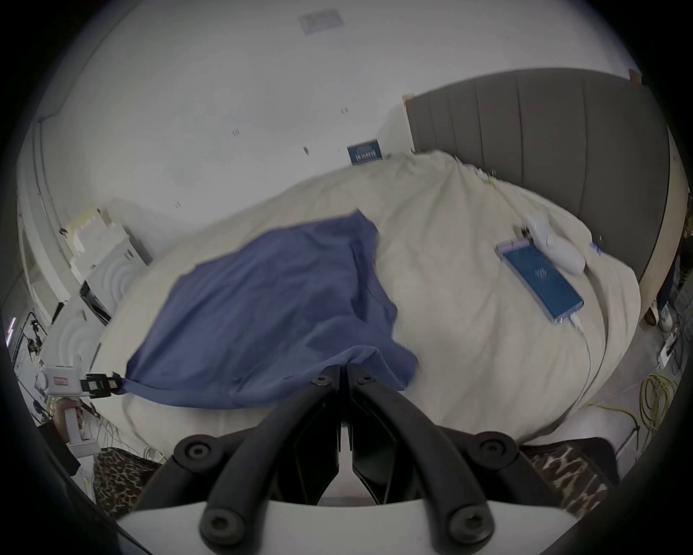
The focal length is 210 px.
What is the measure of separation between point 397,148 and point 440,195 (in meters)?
0.82

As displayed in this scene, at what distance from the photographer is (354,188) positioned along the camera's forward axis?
2.167 ft

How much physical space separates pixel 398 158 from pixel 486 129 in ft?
1.66

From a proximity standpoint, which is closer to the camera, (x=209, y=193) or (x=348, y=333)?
(x=348, y=333)

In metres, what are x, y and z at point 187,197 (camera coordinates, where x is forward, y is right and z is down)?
(1.039, -1.080, -0.543)

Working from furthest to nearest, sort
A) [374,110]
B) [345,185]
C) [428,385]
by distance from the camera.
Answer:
[374,110] → [345,185] → [428,385]

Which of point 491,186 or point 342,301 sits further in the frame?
point 491,186

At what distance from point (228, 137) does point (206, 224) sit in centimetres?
61.4

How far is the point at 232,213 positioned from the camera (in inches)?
45.98

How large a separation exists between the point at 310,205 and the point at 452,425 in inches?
26.46

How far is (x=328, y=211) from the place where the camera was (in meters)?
0.57

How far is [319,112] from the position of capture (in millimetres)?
869

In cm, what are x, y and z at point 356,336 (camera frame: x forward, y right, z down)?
(23.6, 1.1, 7.0)

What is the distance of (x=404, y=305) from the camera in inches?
10.45

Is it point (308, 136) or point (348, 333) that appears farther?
point (308, 136)

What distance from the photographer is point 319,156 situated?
1030 mm

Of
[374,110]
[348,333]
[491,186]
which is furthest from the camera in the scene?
[374,110]

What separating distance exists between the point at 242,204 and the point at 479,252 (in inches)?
51.21

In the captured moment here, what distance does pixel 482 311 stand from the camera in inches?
8.52

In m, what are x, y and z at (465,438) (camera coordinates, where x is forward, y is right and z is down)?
(0.048, 0.041, 0.055)

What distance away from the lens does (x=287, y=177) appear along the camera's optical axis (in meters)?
1.08

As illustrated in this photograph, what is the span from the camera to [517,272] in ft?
0.76

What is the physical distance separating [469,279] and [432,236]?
11.5 centimetres
